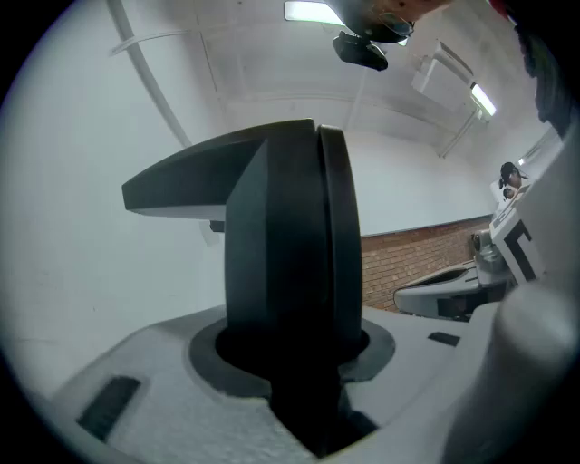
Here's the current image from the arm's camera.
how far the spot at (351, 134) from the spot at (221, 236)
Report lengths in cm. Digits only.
221.6

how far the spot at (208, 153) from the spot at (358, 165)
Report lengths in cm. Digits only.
183.1

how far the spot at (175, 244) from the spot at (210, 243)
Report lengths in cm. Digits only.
37.9

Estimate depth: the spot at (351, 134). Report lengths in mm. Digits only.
1727

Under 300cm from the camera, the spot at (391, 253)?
yes

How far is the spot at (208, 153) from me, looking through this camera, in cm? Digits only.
7.3

